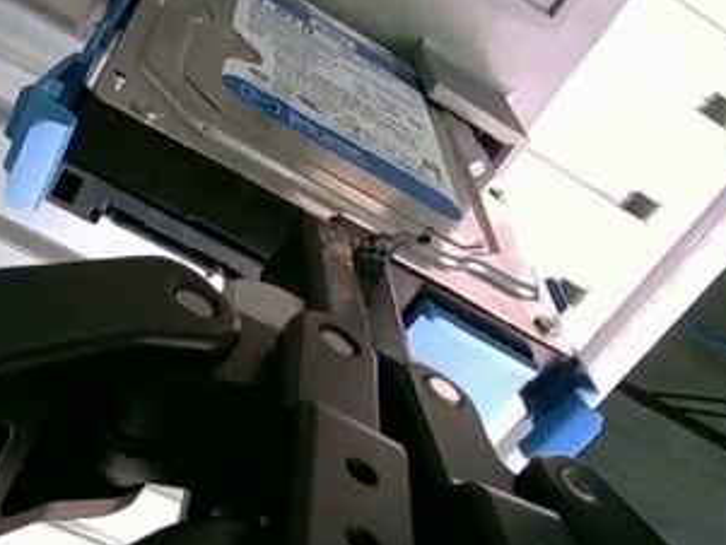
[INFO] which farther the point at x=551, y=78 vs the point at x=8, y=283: point at x=551, y=78
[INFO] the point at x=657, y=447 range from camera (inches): 56.2
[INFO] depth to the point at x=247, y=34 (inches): 8.8
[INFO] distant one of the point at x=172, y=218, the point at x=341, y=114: point at x=341, y=114
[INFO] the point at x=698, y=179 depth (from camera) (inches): 13.4
